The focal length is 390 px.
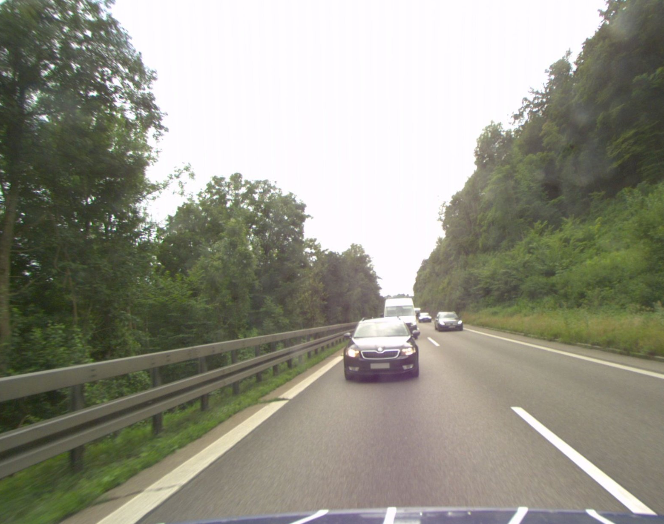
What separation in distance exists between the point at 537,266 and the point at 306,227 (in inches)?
754

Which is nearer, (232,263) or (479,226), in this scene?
(232,263)

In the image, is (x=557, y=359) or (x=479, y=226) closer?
(x=557, y=359)

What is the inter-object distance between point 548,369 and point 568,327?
805cm

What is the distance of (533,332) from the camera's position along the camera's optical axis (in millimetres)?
18791

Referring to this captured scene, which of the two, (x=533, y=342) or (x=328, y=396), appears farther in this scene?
(x=533, y=342)

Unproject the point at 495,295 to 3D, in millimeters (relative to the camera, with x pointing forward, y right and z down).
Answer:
(35456, 15926, 3125)

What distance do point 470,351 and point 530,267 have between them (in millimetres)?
21267

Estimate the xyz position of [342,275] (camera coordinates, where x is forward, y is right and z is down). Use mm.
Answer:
(47207, 1652, 1741)

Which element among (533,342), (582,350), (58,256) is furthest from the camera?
(533,342)

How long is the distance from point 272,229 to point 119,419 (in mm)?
25489

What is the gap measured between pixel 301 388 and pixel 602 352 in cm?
1005

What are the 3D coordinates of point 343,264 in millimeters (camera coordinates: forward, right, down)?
(49798, 1760, 450)

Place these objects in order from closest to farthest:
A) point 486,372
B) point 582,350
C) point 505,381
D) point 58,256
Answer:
point 505,381 → point 486,372 → point 58,256 → point 582,350

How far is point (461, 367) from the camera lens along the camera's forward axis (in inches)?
428

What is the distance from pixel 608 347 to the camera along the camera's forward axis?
441 inches

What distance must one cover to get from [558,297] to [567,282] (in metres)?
1.38

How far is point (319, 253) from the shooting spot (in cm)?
4930

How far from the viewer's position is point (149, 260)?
514 inches

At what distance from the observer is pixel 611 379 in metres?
7.79

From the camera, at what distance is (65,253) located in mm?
10712

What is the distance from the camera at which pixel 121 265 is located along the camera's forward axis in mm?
14471

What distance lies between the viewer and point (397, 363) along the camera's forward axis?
8.32m
